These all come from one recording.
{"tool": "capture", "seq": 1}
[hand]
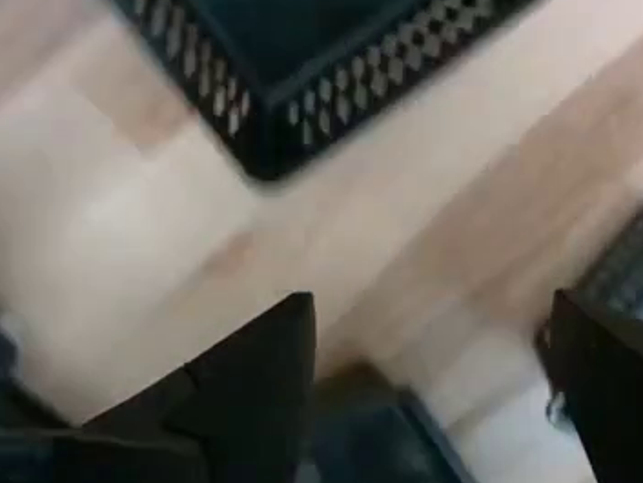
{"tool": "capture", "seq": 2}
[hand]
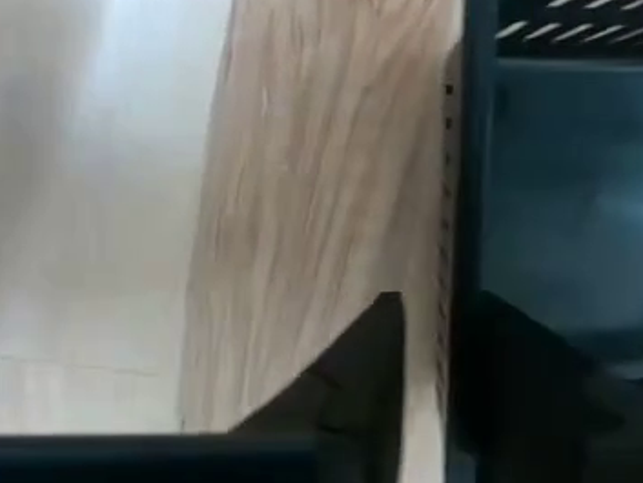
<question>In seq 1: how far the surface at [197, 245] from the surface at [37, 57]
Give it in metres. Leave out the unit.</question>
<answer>0.085</answer>
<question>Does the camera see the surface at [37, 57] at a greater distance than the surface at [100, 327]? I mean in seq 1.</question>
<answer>No.</answer>
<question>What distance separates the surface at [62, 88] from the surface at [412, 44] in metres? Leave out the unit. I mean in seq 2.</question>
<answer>0.074</answer>
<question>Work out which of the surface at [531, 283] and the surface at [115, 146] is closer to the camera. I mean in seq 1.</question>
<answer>surface at [115, 146]</answer>
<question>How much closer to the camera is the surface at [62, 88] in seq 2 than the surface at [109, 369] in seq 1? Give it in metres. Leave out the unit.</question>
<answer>0.123</answer>
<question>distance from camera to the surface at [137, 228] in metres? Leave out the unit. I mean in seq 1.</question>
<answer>0.229</answer>
